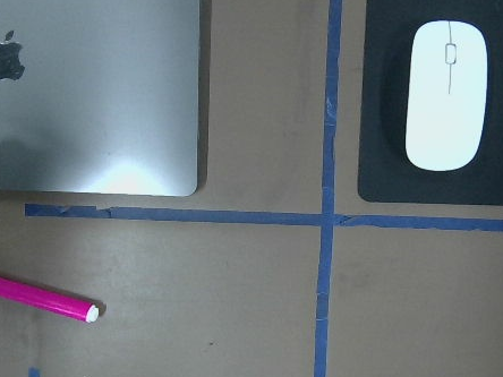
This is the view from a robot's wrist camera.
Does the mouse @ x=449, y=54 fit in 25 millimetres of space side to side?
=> no
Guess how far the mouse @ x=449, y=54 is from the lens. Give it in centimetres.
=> 39.3
